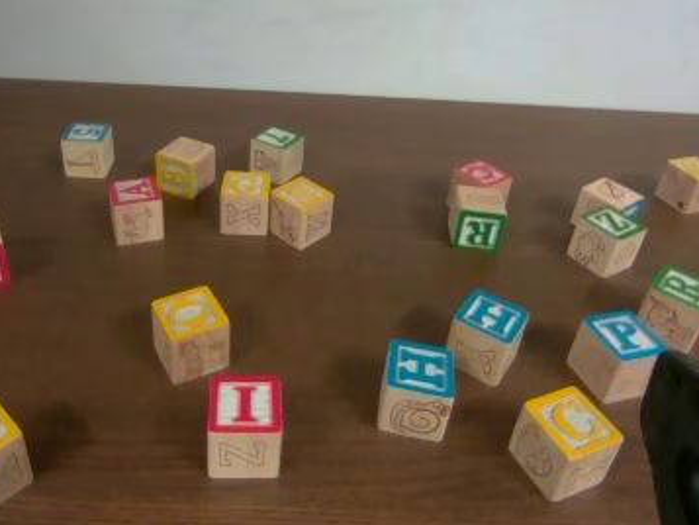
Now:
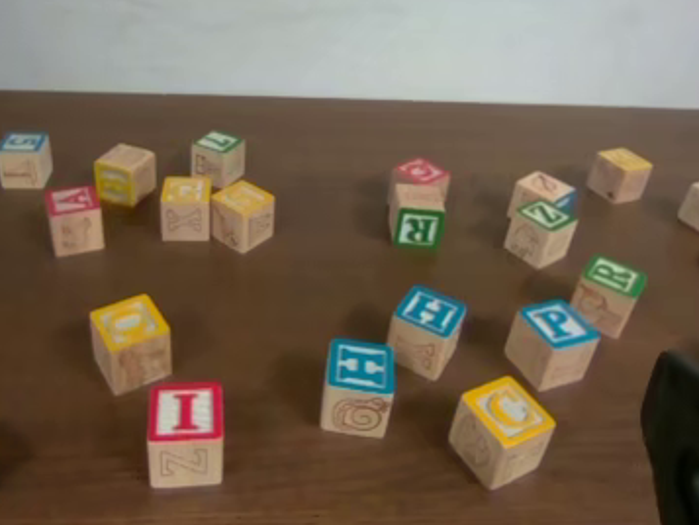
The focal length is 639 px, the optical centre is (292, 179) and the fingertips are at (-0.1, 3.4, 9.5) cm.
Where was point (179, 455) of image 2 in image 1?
[237, 446]
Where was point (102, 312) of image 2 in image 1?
[164, 301]
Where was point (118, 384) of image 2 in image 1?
[177, 374]
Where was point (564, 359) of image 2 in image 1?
[632, 372]
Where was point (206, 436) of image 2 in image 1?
[265, 429]
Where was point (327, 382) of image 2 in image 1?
[386, 383]
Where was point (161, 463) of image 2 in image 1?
[220, 453]
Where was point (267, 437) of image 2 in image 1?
[324, 434]
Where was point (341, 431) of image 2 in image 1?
[399, 433]
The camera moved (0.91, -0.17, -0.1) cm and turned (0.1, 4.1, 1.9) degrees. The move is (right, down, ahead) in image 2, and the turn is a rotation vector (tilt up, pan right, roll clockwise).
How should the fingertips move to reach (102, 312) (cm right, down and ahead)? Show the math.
Match in image 1: (164, 301)
Lens distortion: small
Corrected for the turn = (164, 301) rotated by (-0.1, -4.1, -1.9) degrees = (120, 309)
Shift in x = 120 - 102 = 18 px
Pixels from centre = 120 - 292 = -172 px
Depth = (focal length * move right - pixels from centre * move ahead) / shift = (639 * 0.91 - (-172) * (-0.1)) / 18 = (581.49 - 17.2) / 18 = 564.29 / 18 = 31.3 cm
Right of the camera = (x - centre x) * depth / focal length = (102 - 292) * 31.3 / 639 = -9.3 cm
Down from the camera = (y - centre y) * depth / focal length = (312 - 179) * 31.3 / 639 = 6.5 cm
Offset = (right, down, depth) - fingertips = (-9.3, 6.5, 31.3) - (-0.1, 3.4, 9.5) = (-9.2, 3.1, 21.8) cm
If I closed now, would that point be between the fingertips? no
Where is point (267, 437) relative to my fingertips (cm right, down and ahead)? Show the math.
Match in image 1: (324, 434)
Lens distortion: small
Corrected for the turn = (324, 434) rotated by (-0.1, -4.1, -1.9) degrees = (287, 434)
Shift in x = 287 - 267 = 20 px
Pixels from centre = 287 - 292 = -5 px
Depth = (focal length * move right - pixels from centre * move ahead) / shift = (639 * 0.91 - (-5) * (-0.1)) / 20 = (581.49 - 0.5) / 20 = 580.99 / 20 = 29.0 cm
Right of the camera = (x - centre x) * depth / focal length = (267 - 292) * 29.0 / 639 = -1.1 cm
Down from the camera = (y - centre y) * depth / focal length = (437 - 179) * 29.0 / 639 = 11.7 cm
Offset = (right, down, depth) - fingertips = (-1.1, 11.7, 29.0) - (-0.1, 3.4, 9.5) = (-1.0, 8.3, 19.5) cm
If I closed now, would that point be between the fingertips? no
